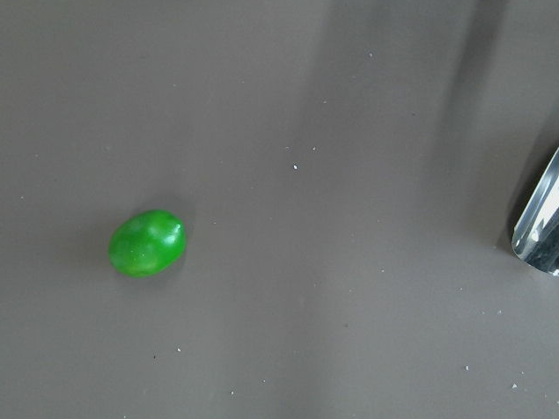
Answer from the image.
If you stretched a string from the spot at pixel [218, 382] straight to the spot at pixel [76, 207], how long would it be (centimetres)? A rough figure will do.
Roughly 21 centimeters.
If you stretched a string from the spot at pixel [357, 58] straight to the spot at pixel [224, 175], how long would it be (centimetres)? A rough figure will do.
Roughly 16 centimeters.
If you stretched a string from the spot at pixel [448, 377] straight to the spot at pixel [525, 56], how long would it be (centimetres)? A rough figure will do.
Roughly 28 centimeters.
